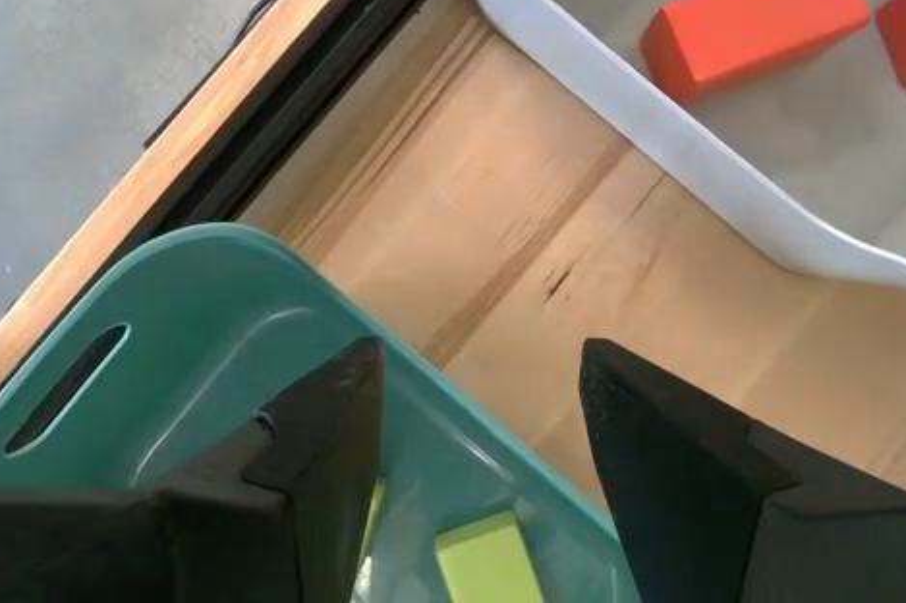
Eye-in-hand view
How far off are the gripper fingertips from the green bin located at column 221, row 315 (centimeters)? ~13.1 cm
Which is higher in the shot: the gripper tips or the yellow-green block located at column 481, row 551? the gripper tips
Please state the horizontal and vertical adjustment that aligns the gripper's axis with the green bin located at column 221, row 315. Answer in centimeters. left: 8.3 cm, down: 3.4 cm
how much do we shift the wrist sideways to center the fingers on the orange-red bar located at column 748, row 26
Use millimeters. right: 89 mm
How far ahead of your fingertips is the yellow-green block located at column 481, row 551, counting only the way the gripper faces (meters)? ~0.064 m
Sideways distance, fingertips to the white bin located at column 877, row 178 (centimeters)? right: 14.6 cm
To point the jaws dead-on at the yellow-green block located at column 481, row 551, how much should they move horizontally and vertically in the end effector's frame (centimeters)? right: 0.5 cm, down: 10.5 cm
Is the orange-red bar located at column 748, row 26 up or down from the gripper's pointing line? up
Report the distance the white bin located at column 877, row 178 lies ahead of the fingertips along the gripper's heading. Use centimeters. ~12.0 cm
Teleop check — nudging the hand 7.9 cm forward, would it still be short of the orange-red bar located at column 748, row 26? yes
